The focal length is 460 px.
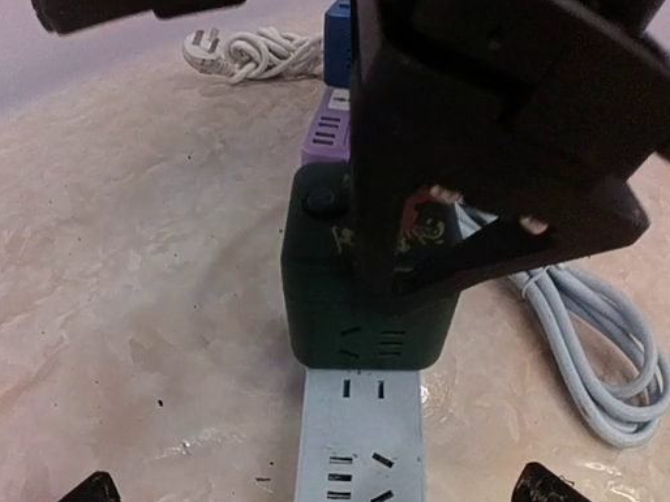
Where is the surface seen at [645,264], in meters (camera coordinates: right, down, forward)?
(0.214, 0.007, 0.267)

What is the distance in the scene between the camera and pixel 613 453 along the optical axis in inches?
6.84

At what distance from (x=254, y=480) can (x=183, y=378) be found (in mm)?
58

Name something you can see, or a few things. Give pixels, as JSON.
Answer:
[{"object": "white cord", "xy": [250, 51]}, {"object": "purple block", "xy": [329, 133]}]

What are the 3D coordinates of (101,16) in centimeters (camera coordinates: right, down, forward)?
(-5.1, -5.3, 8.4)

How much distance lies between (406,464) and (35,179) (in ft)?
1.047

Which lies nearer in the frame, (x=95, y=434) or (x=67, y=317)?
(x=95, y=434)

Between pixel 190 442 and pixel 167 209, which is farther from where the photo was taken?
pixel 167 209

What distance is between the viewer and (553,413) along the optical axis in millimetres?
189

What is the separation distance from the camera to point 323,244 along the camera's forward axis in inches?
5.43

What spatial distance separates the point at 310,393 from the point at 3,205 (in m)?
0.270

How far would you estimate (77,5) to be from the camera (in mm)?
80

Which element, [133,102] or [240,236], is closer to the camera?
[240,236]

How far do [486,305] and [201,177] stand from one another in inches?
7.79

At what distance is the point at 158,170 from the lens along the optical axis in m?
0.305

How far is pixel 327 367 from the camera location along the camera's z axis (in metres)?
0.167

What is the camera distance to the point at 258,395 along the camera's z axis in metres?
0.190

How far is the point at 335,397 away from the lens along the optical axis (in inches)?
6.36
